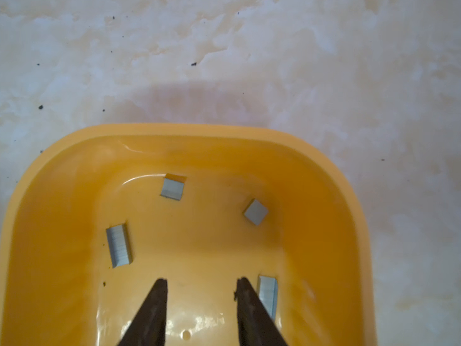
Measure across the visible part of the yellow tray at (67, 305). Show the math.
Real span ≈ 16.4 cm
Opposite edges: (1, 240), (368, 240)
Span in the image = 368 - 1 = 367 px
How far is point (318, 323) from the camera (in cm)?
12.5
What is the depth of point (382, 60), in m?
0.166
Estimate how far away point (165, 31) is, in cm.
17.3
